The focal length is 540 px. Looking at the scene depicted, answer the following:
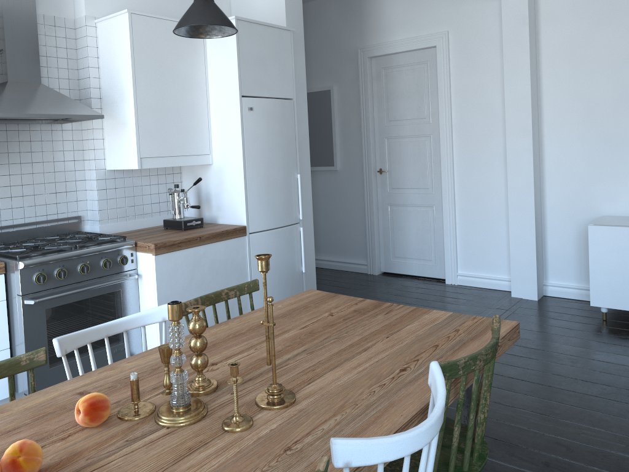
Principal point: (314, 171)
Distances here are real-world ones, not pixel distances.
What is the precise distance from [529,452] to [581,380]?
0.89m

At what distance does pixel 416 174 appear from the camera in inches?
220

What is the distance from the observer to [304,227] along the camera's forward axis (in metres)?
4.53

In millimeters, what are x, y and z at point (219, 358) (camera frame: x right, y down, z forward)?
(-323, 636, 1840)

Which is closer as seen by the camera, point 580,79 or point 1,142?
point 1,142

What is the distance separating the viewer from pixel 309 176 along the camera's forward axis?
4.59 metres

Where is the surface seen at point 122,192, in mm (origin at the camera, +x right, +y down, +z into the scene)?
(-1384, 153, 3900)

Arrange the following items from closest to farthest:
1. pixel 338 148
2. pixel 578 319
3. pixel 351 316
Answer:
pixel 351 316 < pixel 578 319 < pixel 338 148

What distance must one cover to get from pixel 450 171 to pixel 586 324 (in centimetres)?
183

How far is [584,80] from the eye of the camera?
14.8ft

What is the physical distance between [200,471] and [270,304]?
44 cm

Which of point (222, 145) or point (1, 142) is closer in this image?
point (1, 142)

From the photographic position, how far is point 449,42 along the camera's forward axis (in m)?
5.22

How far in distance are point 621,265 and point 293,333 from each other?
117 inches

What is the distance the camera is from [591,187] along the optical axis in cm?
453

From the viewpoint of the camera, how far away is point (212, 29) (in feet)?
11.2

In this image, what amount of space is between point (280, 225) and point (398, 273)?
232 cm

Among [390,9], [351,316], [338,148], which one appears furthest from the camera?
[338,148]

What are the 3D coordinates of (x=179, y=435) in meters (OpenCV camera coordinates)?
(-0.34, 0.66, 1.35)

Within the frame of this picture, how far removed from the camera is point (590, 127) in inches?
178

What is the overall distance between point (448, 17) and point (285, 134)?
2.17 meters

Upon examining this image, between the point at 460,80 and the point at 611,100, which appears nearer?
the point at 611,100

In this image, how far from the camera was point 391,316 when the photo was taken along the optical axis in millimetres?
2206
